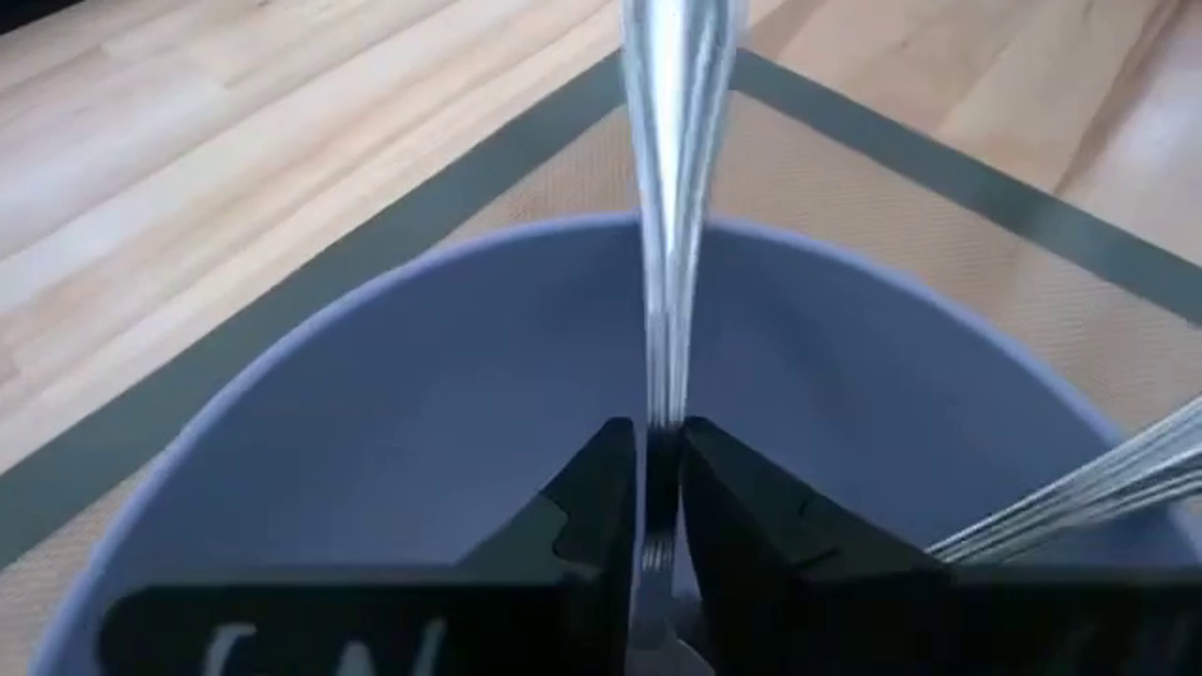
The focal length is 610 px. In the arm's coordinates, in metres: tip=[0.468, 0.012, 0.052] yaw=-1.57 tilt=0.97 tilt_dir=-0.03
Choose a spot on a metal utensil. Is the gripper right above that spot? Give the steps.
Metal utensil: at (660, 224)
Going straight down, the gripper lands at: (662, 449)
Gap right in the image: about -0.002 m
Gap up in the image: about 0.029 m
Image right, in the arm's axes = (cos(yaw), sin(yaw)) = (cos(-1.57), sin(-1.57)) = (0.001, -1.000)
Image up, in the arm's axes = (-sin(yaw), cos(yaw)) = (1.000, 0.001)
Move = gap right * image right + gap up * image up = -0.002 * (0.001, -1.000) + 0.029 * (1.000, 0.001) = (0.029, 0.002) m
New position = tip + move = (0.468, 0.012) + (0.029, 0.002) = (0.497, 0.014) m
Distance to move = sqrt(0.029^2 + 0.002^2) = 0.029 m
Lined up (within 0.02 m)? 0.029 >= 0.02, so no
